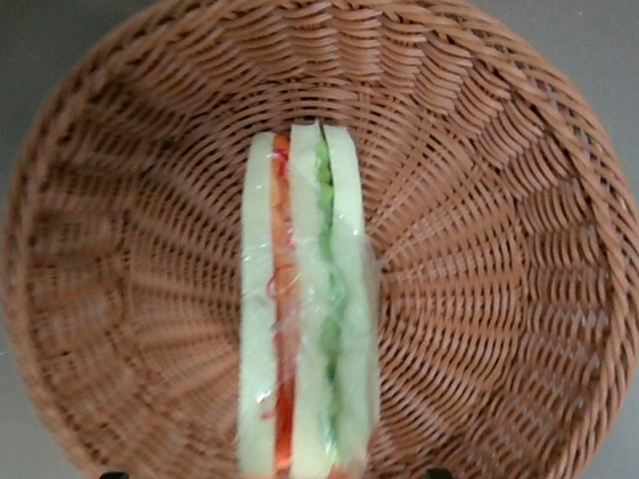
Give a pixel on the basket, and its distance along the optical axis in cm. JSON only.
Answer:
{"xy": [518, 283], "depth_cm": 24.9}

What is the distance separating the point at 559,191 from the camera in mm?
223

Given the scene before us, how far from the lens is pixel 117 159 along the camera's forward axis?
244 mm

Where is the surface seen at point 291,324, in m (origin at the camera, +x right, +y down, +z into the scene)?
(-0.011, 0.035, 0.211)

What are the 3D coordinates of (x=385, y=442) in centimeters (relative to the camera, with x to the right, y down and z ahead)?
(3.6, 11.1, 27.2)

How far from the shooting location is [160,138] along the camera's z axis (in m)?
0.25

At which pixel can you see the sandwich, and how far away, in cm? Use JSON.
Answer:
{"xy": [306, 308], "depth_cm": 21.1}

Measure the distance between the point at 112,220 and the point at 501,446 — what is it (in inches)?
8.79

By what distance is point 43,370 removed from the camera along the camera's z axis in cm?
24.0

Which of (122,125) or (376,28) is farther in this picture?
(122,125)

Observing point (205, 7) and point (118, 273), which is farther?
point (118, 273)

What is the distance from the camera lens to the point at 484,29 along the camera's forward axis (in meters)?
0.20

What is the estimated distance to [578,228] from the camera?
0.22 m

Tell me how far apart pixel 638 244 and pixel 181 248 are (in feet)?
0.69

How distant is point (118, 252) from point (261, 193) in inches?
3.53

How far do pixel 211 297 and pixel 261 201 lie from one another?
0.249 ft

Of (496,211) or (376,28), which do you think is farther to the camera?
(496,211)

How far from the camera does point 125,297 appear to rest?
264mm

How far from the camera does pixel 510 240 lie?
24.4 cm
